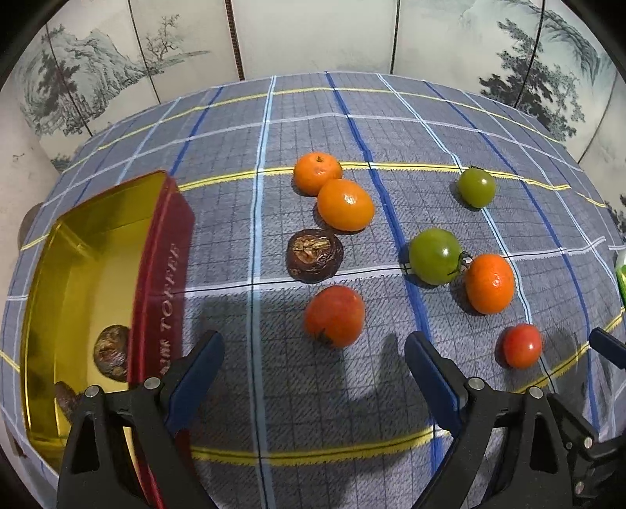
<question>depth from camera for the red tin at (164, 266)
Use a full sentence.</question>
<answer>The range from the camera to the red tin at (164, 266) is 13.0 cm.</answer>
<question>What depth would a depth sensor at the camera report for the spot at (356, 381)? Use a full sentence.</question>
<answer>The camera is separated from the spot at (356, 381) by 12.3 cm.</answer>
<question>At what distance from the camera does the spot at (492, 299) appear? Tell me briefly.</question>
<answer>The depth of the spot at (492, 299) is 11.7 cm.</answer>
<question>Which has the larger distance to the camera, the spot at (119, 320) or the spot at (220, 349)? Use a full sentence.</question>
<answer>Comparing the spot at (119, 320) with the spot at (220, 349), the object at greater depth is the spot at (119, 320).</answer>
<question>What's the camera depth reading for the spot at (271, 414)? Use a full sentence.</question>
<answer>As far as I can tell, the spot at (271, 414) is 11.6 cm from the camera.</answer>
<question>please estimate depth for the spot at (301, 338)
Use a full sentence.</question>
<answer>The distance between the lens and the spot at (301, 338) is 13.7 cm.</answer>
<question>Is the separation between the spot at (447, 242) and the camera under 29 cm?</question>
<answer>yes</answer>
